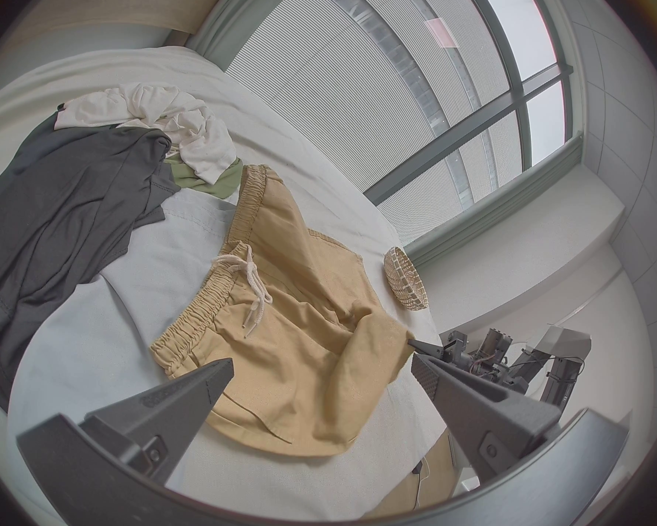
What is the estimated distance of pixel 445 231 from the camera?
1.663m

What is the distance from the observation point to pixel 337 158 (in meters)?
1.235

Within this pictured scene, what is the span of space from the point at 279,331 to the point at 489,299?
212.5 cm

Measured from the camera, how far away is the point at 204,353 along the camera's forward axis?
14.7cm

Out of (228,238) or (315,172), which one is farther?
(315,172)

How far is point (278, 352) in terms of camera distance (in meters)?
0.214

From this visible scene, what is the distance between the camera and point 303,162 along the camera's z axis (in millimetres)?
664

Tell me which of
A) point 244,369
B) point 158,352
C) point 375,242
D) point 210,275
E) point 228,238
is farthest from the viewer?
point 375,242

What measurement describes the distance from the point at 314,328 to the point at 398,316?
0.433 metres

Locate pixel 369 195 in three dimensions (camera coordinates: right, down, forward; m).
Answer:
(0.335, -0.550, 1.491)

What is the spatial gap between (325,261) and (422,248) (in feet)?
5.472

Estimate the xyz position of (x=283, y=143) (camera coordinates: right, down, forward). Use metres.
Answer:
(-0.159, -0.430, 0.606)

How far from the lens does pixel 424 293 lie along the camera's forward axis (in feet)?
2.558

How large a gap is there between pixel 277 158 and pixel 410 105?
112.5cm

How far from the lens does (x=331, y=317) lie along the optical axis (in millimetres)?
311

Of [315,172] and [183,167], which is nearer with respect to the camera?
[183,167]

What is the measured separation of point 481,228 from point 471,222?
171 mm

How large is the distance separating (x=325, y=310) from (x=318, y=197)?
409mm

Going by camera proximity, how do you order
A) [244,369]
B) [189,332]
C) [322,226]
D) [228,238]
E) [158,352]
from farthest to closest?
1. [322,226]
2. [228,238]
3. [244,369]
4. [189,332]
5. [158,352]

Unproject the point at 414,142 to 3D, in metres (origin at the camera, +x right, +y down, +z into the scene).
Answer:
(0.647, -0.890, 1.211)

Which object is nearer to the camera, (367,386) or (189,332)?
(189,332)

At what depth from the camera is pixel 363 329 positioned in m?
0.303

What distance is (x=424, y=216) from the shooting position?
5.375 ft
